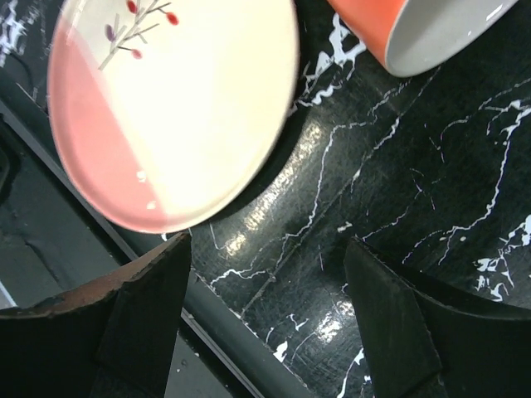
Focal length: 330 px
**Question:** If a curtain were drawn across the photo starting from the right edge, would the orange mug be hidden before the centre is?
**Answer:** yes

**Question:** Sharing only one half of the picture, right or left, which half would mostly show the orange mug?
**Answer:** right

